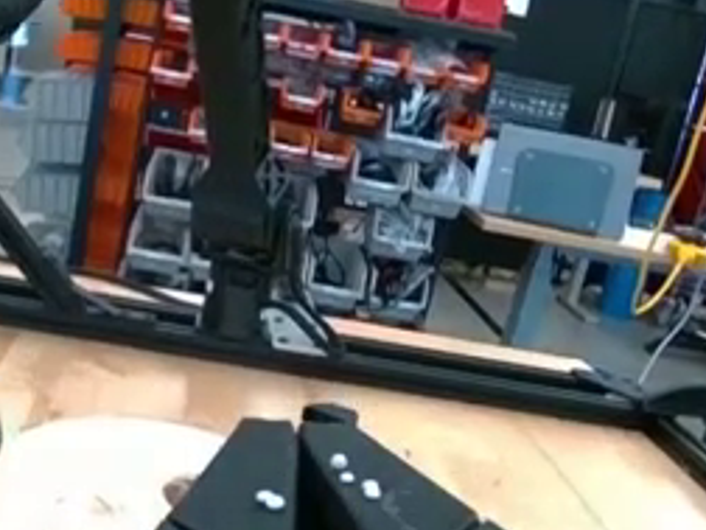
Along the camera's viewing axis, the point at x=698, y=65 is 3.905 meters out.
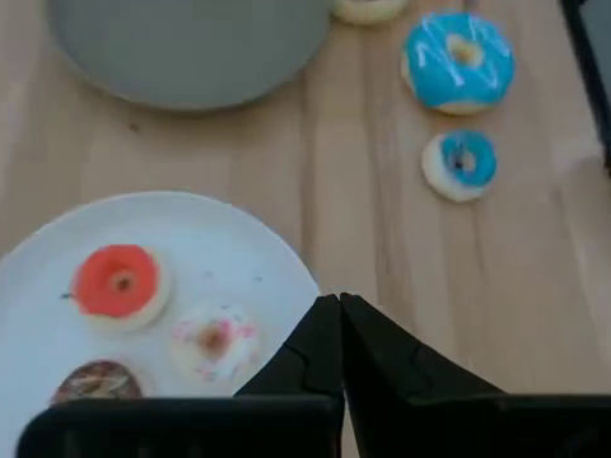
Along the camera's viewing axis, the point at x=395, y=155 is 0.303 meters out.
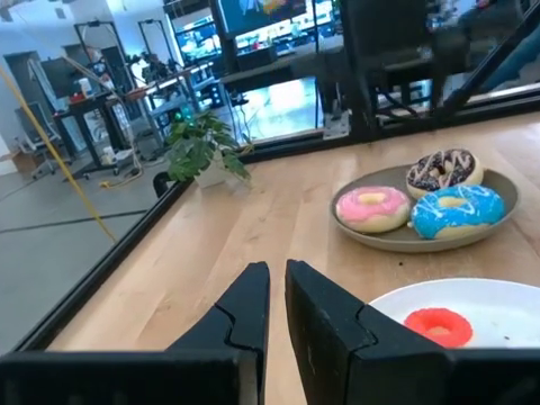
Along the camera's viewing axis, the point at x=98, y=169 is 3.956 meters out.
